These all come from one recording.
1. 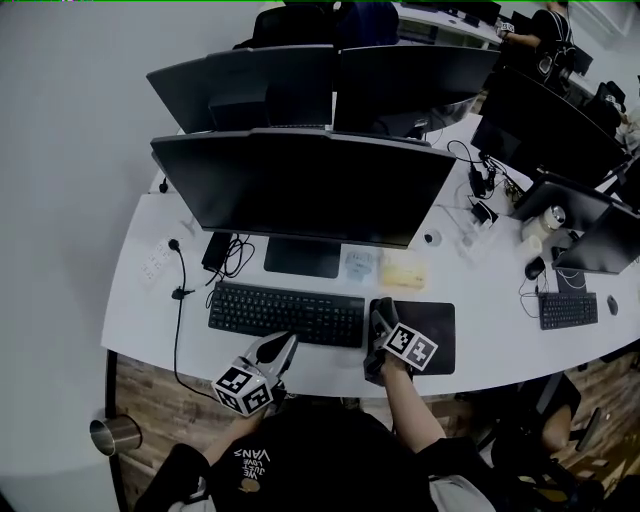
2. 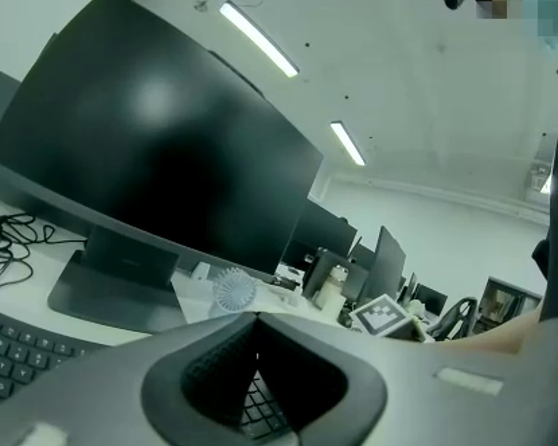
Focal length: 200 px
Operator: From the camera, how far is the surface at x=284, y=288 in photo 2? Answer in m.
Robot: The surface at x=284, y=288 in photo 2 sits about 0.77 m away.
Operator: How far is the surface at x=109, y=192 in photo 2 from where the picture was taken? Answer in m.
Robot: About 0.21 m.
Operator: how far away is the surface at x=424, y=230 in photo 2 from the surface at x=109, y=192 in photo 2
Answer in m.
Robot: Roughly 4.67 m.
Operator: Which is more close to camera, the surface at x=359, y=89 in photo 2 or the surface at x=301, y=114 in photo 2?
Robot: Going with the surface at x=359, y=89 in photo 2.
